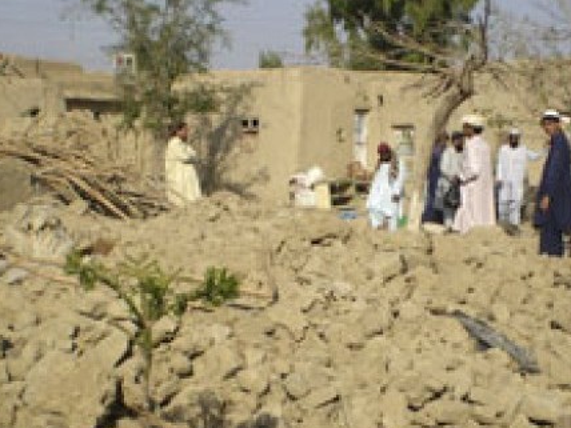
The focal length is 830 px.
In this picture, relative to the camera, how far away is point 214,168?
15.2 metres

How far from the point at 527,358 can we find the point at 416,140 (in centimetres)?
1123

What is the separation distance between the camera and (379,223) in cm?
837

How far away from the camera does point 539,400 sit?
387cm

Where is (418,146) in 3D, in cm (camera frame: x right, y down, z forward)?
(245, -125, 1535)

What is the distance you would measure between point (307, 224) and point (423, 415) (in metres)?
2.43

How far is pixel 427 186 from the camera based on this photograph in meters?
8.52

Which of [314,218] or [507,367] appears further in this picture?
[314,218]

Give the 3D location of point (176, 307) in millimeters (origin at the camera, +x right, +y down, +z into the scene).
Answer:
(-366, 314, 2780)

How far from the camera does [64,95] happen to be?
17.4m

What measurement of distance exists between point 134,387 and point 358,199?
11.3 meters

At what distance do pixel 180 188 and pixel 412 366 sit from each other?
218 inches

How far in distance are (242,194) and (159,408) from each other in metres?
11.6

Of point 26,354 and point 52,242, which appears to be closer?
point 26,354

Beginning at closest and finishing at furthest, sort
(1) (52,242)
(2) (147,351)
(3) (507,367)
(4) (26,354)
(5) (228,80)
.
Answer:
(2) (147,351) → (4) (26,354) → (3) (507,367) → (1) (52,242) → (5) (228,80)

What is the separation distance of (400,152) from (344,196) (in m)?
5.67

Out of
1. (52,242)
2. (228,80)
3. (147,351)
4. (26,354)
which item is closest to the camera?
(147,351)

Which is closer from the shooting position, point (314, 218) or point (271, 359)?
point (271, 359)

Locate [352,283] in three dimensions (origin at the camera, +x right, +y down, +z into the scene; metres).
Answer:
(0.43, 0.44, 5.26)

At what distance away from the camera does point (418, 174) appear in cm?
750

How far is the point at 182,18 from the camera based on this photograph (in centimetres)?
1225

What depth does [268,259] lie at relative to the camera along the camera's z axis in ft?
17.6

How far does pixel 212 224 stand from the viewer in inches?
256
